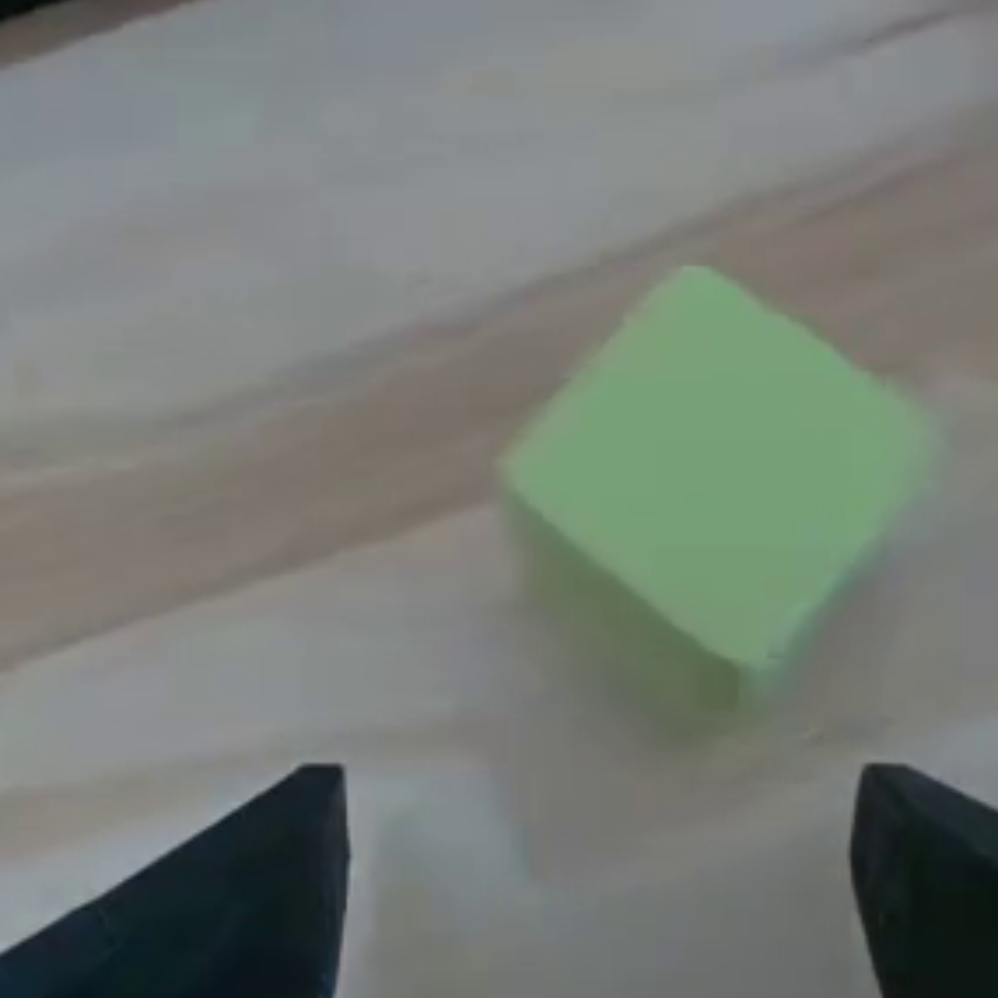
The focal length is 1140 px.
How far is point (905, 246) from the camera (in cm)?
14.5
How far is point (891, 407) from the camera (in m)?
0.11
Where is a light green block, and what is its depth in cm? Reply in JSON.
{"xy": [716, 470], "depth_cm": 10.8}
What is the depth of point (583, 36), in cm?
15.8
